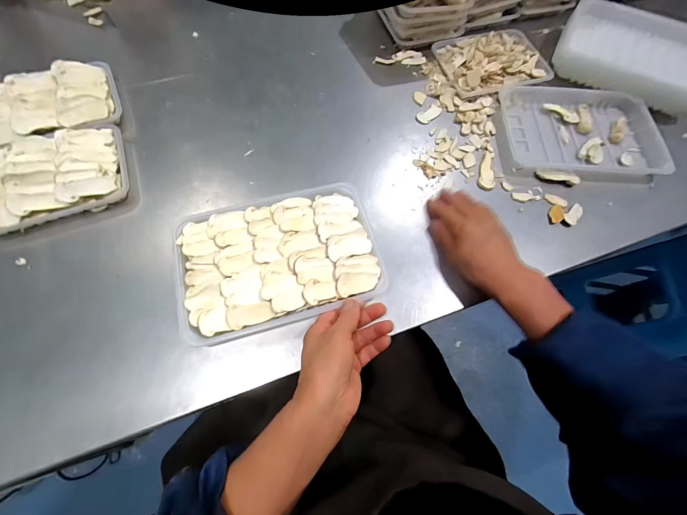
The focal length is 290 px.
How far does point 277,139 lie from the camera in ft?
1.461

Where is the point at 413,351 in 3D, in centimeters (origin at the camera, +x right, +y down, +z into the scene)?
(10.2, 13.8, 42.7)

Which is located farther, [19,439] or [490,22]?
[490,22]

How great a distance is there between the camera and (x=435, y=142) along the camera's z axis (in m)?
0.451

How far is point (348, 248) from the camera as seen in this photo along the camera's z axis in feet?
1.148

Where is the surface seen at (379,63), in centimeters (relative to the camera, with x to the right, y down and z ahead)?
(6.5, -34.5, 51.8)

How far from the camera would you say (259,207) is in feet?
1.219

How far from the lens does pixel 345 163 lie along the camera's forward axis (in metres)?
0.438

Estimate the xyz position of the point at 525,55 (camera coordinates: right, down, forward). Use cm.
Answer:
(31.8, -35.3, 50.8)

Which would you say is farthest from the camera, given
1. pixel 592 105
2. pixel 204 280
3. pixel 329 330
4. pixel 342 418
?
pixel 592 105

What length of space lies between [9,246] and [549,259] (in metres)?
0.682

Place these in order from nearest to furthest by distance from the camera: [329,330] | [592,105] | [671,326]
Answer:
[329,330] → [592,105] → [671,326]

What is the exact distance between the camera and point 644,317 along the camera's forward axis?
1.058m

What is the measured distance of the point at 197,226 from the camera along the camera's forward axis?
1.164 feet

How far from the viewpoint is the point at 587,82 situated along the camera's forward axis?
493 mm

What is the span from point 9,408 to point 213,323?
0.229 m

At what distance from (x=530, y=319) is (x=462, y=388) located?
0.848m

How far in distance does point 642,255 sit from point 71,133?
1268 millimetres

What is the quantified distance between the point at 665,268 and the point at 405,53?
32.76 inches

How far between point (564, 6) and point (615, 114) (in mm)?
284

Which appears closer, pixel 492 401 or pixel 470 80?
pixel 470 80

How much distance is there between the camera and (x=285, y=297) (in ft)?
1.053

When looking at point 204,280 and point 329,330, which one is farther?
point 204,280
